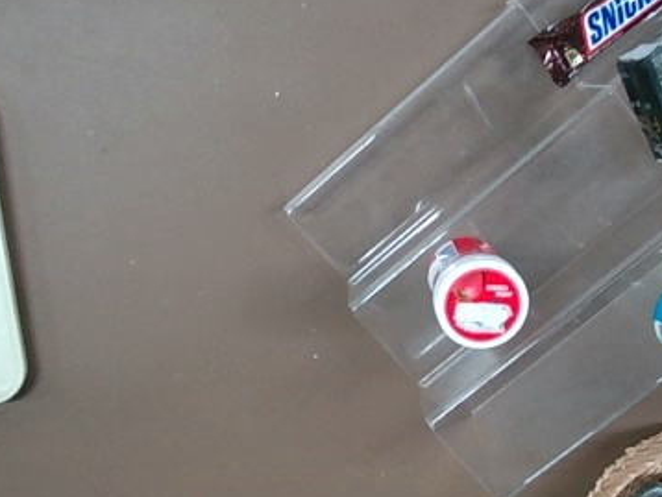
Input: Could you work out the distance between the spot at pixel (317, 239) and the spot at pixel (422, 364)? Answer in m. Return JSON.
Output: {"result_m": 0.130}
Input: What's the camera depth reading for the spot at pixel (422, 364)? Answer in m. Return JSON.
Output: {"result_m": 0.579}
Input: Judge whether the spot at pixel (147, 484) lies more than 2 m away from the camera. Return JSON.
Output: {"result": false}
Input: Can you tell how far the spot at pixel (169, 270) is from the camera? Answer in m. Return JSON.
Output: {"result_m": 0.600}
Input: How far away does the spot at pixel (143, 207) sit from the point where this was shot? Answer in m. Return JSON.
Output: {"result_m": 0.590}
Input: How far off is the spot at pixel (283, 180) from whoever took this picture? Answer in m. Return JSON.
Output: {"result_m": 0.579}
